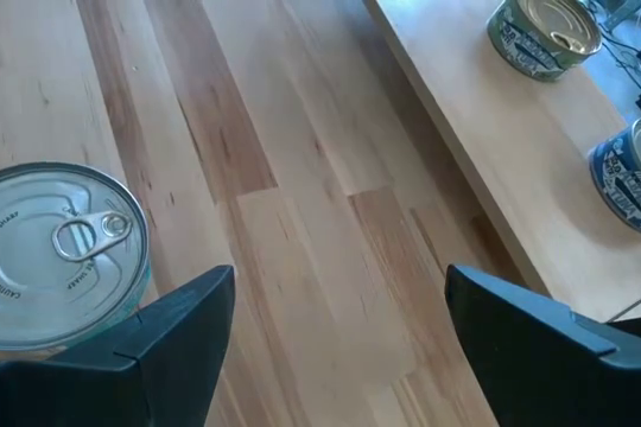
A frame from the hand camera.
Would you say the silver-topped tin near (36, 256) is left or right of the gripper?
Left.
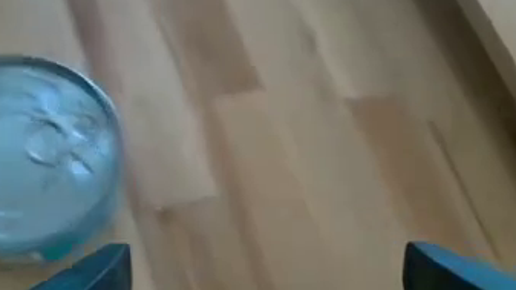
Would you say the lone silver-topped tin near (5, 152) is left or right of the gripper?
Left.
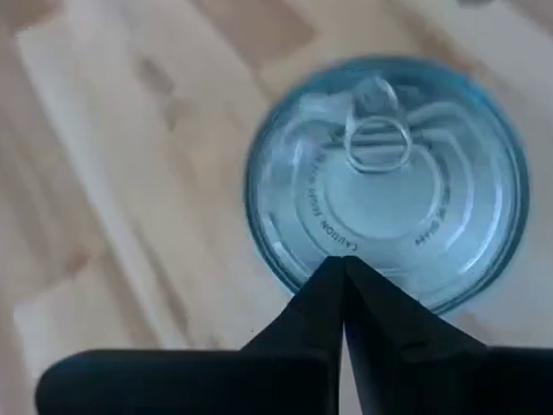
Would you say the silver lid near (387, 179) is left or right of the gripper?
Right.
